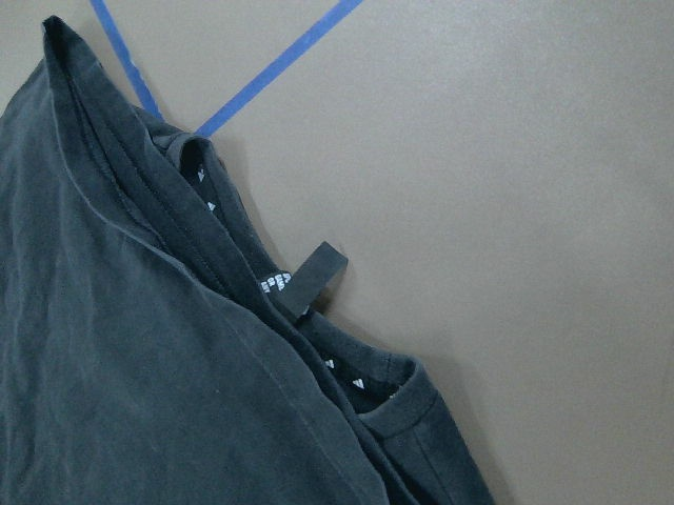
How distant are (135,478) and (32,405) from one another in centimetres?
10.4

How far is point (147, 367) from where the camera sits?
28.0 centimetres

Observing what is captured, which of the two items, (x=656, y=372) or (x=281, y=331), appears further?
(x=281, y=331)

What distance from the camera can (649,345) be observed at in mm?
193

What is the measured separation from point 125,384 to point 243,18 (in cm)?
23.2

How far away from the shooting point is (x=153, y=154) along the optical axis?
29.4cm

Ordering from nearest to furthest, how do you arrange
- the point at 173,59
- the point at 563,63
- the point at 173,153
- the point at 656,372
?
the point at 656,372
the point at 563,63
the point at 173,153
the point at 173,59

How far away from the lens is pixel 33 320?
0.334m

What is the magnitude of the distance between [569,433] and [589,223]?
8.8cm

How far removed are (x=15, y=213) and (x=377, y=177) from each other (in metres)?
0.280

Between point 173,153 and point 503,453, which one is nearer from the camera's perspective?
point 503,453

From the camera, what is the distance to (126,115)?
0.316 m

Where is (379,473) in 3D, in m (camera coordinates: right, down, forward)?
(0.018, 0.099, 0.216)

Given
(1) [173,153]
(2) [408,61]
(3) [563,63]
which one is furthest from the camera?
(1) [173,153]

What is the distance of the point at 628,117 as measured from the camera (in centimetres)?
20.6

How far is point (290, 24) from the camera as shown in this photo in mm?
284

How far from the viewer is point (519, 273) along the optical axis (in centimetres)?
21.7

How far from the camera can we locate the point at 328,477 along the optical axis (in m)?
0.231

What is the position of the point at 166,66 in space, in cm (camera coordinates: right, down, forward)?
(-11.3, -12.2, 32.1)

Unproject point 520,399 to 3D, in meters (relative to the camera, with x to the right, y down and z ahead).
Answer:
(0.079, 0.064, 0.211)

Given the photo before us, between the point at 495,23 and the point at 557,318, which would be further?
the point at 495,23

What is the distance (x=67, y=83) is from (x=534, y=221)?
311 mm
